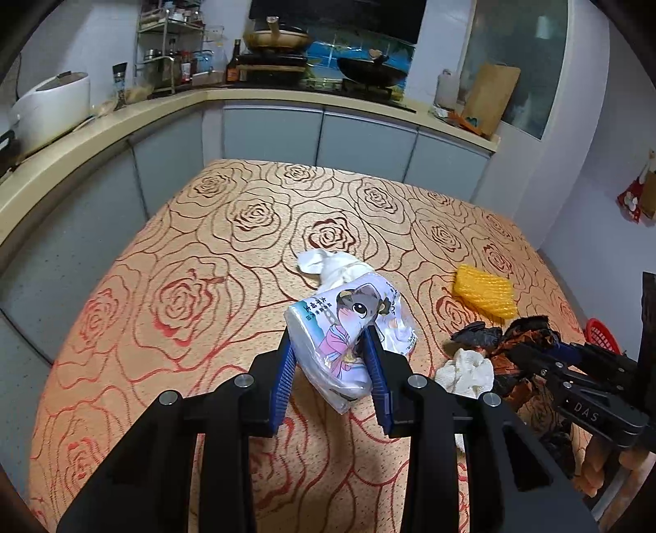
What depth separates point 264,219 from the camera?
295 mm

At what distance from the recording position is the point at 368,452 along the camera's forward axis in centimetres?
13.4

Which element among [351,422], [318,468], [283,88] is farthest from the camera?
[283,88]

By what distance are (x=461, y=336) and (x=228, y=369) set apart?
184mm

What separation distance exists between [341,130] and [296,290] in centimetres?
78.7

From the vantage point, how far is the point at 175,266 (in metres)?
0.219

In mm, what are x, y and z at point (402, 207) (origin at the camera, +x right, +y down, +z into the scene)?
(117, -104, 379)

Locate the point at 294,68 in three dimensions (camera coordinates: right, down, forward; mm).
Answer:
(-123, -755, 705)

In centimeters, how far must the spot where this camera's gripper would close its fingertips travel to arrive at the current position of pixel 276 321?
7.9

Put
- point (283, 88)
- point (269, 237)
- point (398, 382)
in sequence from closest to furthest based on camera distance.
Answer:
point (398, 382)
point (269, 237)
point (283, 88)

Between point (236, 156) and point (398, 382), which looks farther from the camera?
point (236, 156)

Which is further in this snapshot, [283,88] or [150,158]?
[283,88]

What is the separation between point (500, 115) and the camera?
730mm

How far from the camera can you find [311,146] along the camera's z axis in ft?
2.766

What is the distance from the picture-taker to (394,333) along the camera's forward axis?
0.437ft

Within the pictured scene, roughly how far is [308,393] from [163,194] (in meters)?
0.678

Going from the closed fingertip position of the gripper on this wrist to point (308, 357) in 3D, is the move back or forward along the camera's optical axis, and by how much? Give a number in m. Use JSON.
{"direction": "back", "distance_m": 0.031}

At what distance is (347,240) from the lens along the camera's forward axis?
0.944 ft

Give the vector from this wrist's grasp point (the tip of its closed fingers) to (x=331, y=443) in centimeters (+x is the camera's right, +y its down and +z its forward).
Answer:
(0.3, 7.5, 0.6)

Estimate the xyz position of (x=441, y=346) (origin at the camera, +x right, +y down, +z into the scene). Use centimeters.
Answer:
(10.1, 6.6, 20.3)

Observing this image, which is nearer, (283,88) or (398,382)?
(398,382)

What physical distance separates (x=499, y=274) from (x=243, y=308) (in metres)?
0.330

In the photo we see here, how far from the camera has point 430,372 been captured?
183 millimetres

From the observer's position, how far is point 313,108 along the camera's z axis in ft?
2.445

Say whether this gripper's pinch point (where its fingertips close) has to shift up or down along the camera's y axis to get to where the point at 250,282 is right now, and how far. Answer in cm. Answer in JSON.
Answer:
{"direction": "up", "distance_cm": 2.6}

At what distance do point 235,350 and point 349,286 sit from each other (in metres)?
0.106

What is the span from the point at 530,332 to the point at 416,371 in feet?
0.331
